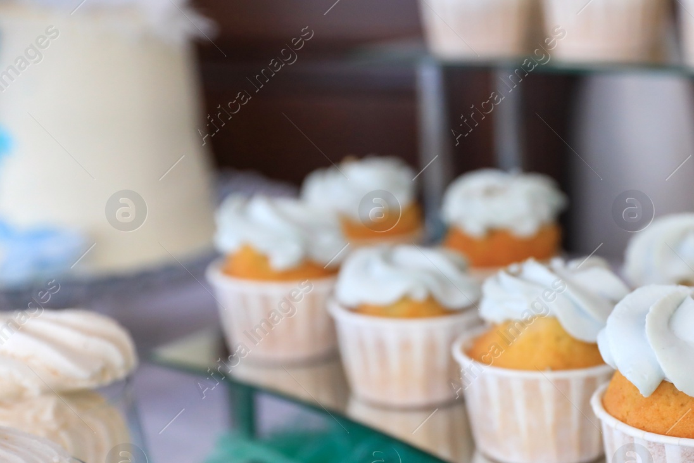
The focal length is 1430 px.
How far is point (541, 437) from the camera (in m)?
0.546
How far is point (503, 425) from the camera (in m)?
0.550
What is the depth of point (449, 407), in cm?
62.1
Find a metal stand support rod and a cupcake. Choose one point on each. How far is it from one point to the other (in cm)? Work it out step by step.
Metal stand support rod: pixel (434, 142), depth ≈ 75.7 cm
Cupcake: pixel (691, 412), depth ≈ 47.5 cm
Difference across the image ≈ 16.3 cm
Depth difference = 75.7 − 47.5 = 28.2 cm
Total distance = √(difference across the image² + depth difference²) = √(16.3² + 28.2²) = 32.6 cm
